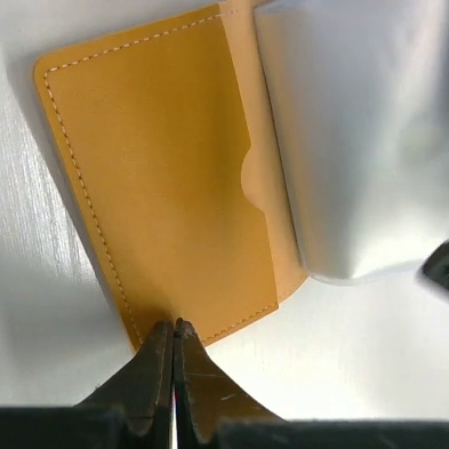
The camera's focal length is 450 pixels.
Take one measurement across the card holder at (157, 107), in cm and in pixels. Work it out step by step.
Actual size ≈ 10.4 cm
Opposite edges: (138, 26), (227, 333)
Apparent size = √((227 - 138)² + (333 - 26)²) = 320 px
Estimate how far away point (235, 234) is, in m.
0.155
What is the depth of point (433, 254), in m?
0.104
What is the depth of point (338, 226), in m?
0.157
